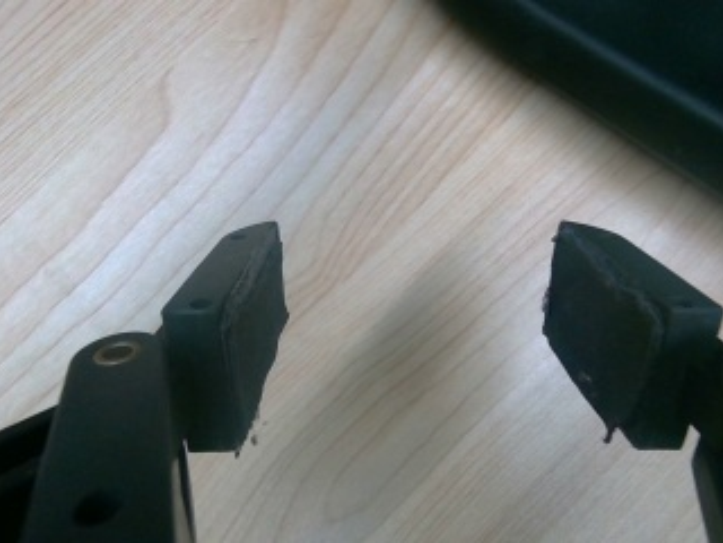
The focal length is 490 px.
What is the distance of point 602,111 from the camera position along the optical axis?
0.460 feet

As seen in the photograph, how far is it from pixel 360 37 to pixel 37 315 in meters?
0.129

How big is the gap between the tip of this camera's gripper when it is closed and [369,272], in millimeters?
39

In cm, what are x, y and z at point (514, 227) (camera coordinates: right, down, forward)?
(4.5, -1.3, 14.4)

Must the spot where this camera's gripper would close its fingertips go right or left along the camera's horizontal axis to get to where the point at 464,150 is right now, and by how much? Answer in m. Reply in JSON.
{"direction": "right", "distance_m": 0.021}

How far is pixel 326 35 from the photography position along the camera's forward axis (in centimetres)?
15.3

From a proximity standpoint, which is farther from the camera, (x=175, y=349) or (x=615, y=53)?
(x=615, y=53)

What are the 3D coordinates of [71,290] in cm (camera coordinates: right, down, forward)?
(-8.7, 0.6, 15.0)

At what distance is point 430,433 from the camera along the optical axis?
140 mm

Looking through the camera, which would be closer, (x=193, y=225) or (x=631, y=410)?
(x=631, y=410)

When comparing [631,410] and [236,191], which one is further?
[236,191]

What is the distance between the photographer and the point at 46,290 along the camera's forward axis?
0.150m

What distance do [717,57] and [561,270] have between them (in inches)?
3.67

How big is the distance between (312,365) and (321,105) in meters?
0.078

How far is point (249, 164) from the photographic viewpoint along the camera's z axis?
0.493 ft

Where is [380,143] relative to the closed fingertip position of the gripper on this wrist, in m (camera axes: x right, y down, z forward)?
(-0.004, -0.034, 0.041)

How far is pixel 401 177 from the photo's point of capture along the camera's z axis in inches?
5.80

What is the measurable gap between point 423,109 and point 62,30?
0.383 ft

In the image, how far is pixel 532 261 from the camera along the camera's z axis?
14.3 centimetres

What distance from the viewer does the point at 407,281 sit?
14.4 centimetres

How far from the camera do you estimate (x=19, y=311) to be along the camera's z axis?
15.0 centimetres

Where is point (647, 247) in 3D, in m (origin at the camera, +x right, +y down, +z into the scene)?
(0.085, -0.007, 0.141)

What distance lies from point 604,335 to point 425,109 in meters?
0.092

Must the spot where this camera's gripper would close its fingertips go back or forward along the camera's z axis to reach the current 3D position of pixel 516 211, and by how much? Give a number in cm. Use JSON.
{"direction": "forward", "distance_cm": 3.7}

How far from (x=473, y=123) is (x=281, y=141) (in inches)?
2.31
